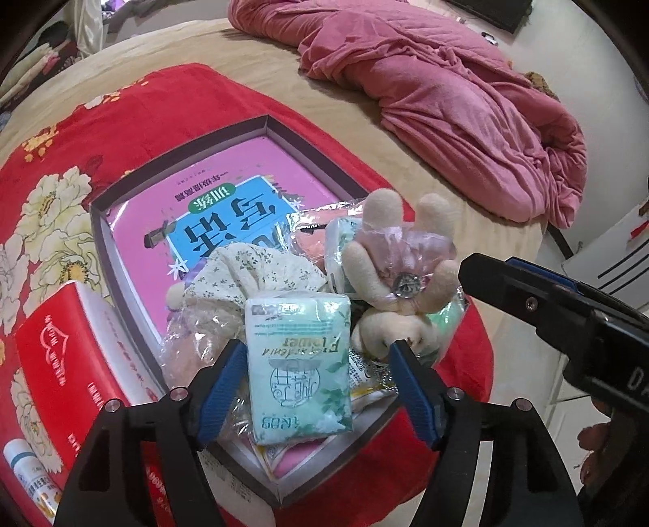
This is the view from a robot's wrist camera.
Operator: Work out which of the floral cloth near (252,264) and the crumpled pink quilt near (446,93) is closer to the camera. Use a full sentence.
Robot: From the camera's viewpoint, the closer of the floral cloth near (252,264) and the crumpled pink quilt near (446,93) is the floral cloth.
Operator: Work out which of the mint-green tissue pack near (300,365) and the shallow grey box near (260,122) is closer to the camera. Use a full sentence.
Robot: From the camera's viewpoint, the closer of the mint-green tissue pack near (300,365) and the shallow grey box near (260,122) is the mint-green tissue pack.
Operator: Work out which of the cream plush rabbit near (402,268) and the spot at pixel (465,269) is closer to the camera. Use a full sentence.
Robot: From the camera's viewpoint, the closer of the cream plush rabbit near (402,268) and the spot at pixel (465,269) is the spot at pixel (465,269).
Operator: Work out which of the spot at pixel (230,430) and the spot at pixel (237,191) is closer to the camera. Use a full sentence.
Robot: From the camera's viewpoint, the closer of the spot at pixel (230,430) and the spot at pixel (237,191) is the spot at pixel (230,430).
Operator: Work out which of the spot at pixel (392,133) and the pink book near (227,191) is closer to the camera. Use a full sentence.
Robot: From the camera's viewpoint, the closer of the spot at pixel (392,133) and the pink book near (227,191) is the pink book near (227,191).
